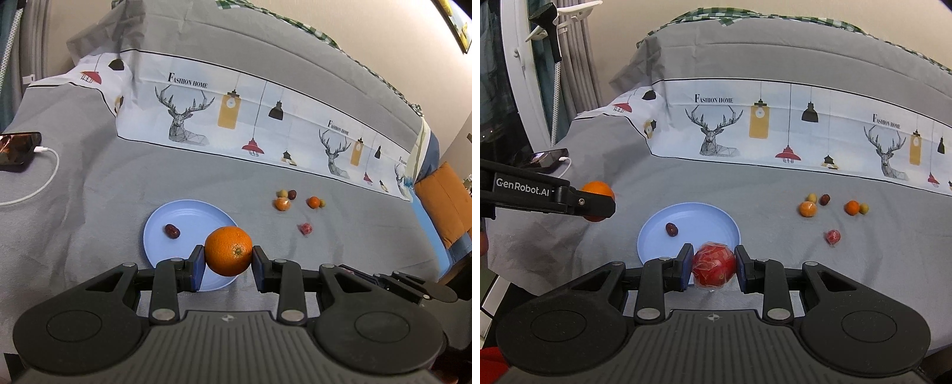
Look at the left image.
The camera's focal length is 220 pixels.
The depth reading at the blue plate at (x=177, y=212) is 45 cm.
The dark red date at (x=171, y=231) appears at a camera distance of 40 cm.
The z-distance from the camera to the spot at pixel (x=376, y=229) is 67 cm.
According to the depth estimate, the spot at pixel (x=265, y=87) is 67 cm from the camera.
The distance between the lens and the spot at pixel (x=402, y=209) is 87 cm.
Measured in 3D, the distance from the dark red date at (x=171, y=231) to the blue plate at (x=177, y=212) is 6 cm.
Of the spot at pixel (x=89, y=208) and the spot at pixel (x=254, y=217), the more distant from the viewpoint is the spot at pixel (x=254, y=217).
